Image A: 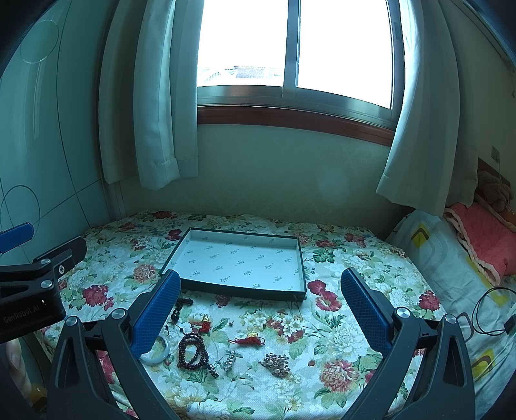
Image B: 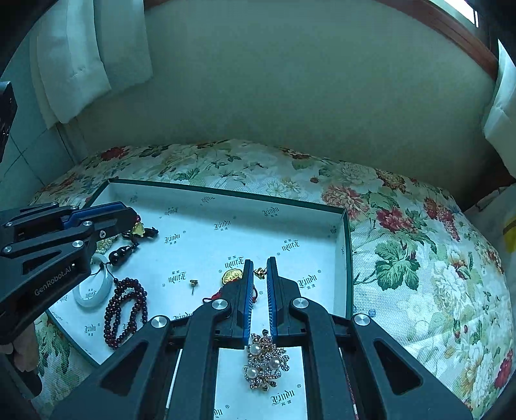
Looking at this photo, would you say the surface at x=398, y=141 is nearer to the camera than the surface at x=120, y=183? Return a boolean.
False
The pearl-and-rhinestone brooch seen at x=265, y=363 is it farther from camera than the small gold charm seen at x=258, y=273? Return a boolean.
False
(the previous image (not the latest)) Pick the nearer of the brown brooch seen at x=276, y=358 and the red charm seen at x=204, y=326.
The brown brooch
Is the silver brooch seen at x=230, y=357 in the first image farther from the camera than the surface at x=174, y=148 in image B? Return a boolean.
False
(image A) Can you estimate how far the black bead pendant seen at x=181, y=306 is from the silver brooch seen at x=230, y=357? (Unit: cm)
15.7 cm
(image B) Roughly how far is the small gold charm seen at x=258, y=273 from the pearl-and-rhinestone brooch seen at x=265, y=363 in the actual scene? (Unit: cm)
8.6 cm
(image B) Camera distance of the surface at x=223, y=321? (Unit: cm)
7.3 cm
